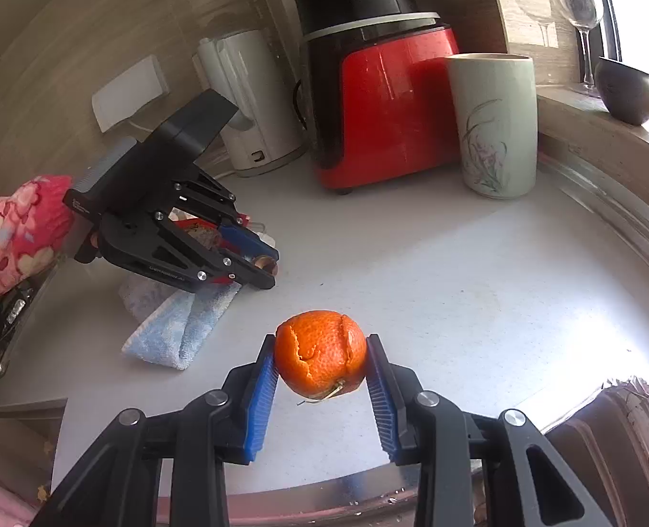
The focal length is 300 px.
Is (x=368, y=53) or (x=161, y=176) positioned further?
(x=368, y=53)

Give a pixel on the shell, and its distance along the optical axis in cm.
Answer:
(268, 263), 25.8 cm

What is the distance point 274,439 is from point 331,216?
0.23 metres

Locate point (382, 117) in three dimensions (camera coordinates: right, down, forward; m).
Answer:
(0.059, -0.147, 0.269)

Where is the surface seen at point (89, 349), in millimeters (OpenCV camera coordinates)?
(-286, 103, 263)

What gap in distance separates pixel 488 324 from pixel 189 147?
20.0cm

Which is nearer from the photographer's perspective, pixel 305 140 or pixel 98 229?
pixel 98 229

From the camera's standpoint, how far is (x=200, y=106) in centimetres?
14.9

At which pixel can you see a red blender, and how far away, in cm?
(388, 113), 26.7 cm

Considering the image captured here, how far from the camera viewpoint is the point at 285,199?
376 millimetres

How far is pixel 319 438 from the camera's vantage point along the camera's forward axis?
0.14 m

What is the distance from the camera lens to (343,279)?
9.17 inches

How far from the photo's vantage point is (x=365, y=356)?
106mm

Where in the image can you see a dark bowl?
(625, 91)

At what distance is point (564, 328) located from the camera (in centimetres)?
13.8

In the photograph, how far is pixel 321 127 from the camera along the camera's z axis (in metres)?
0.29

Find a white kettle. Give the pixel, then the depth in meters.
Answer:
(249, 98), 0.396 meters

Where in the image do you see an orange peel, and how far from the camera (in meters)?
(319,354), 0.101 meters

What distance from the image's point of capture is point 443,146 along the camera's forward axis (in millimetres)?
288

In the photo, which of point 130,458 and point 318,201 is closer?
point 130,458

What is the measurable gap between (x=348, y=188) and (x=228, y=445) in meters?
0.30

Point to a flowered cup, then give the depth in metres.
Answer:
(494, 122), 0.201 metres

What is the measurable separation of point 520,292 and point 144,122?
0.77 metres
